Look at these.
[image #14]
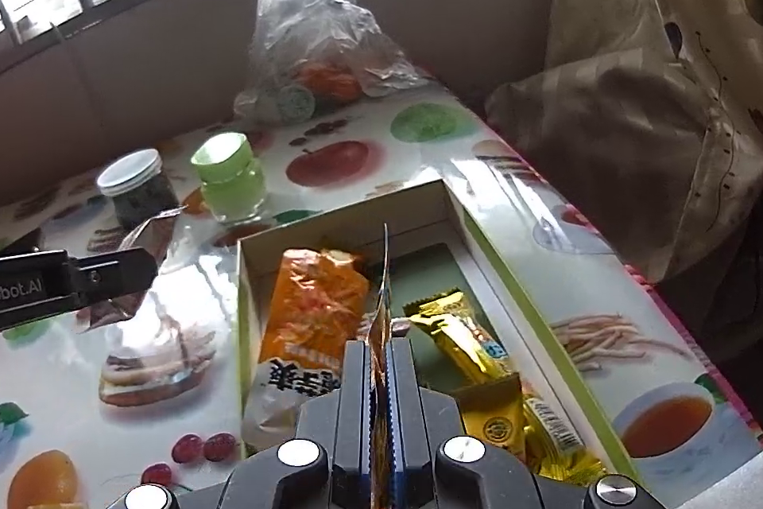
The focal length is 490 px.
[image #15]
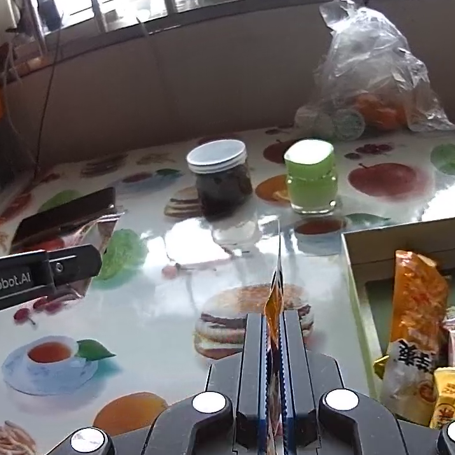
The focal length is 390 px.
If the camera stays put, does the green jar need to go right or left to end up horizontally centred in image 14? Right
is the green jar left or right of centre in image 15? Right
